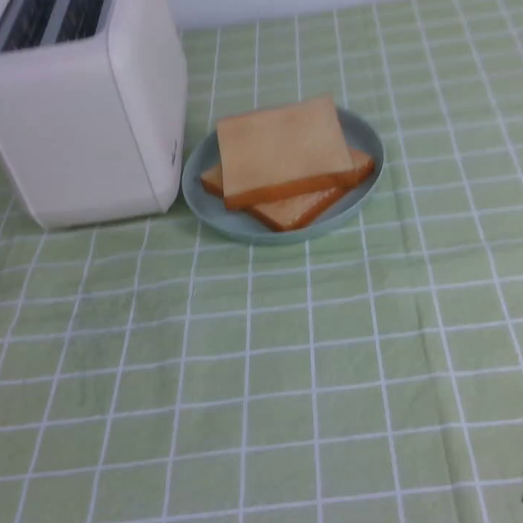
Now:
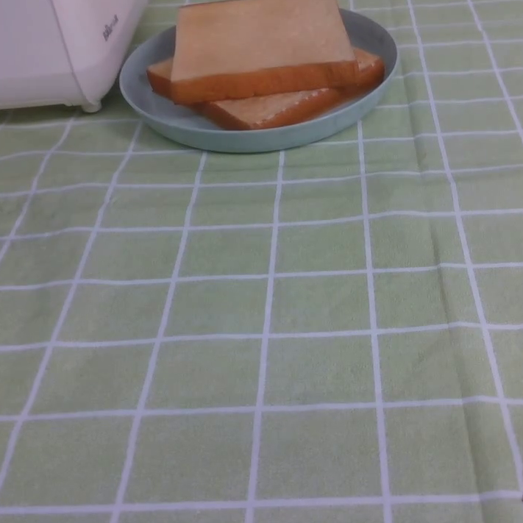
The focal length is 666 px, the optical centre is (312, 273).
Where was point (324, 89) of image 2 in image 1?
[333, 189]
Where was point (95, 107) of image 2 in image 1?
[165, 211]
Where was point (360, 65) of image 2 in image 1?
[357, 168]
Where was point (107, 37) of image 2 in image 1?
[173, 163]
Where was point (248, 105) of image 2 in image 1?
[280, 207]
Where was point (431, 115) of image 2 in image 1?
[411, 201]
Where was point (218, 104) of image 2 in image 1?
[258, 207]
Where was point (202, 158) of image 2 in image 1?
[250, 250]
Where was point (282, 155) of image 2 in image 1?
[307, 244]
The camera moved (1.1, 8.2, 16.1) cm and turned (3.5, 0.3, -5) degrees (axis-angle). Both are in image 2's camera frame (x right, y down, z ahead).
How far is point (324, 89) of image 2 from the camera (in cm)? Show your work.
Same point in image 1: (333, 189)
Lens distortion: small
Without the rotation = (333, 189) rotated by (-3.5, -0.3, 5) degrees = (335, 232)
Parallax in y = 232 - 89 = 143 px
Pixels from centre = 232 - 273 = -41 px
Depth = (focal length × move down - pixels from centre × move ahead) / parallax = (666 × 8.2 - (-41) × 16.1) / 143 = (5461.2 - (-660.1)) / 143 = 6121.3 / 143 = 42.8 cm
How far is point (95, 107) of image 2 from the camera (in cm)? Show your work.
Same point in image 1: (165, 211)
Lens distortion: small
Without the rotation = (165, 211) rotated by (-3.5, -0.3, 5) degrees = (166, 239)
Parallax in y = 239 - 107 = 132 px
Pixels from centre = 239 - 273 = -34 px
Depth = (focal length × move down - pixels from centre × move ahead) / parallax = (666 × 8.2 - (-34) × 16.1) / 132 = (5461.2 - (-547.4)) / 132 = 6008.6 / 132 = 45.5 cm
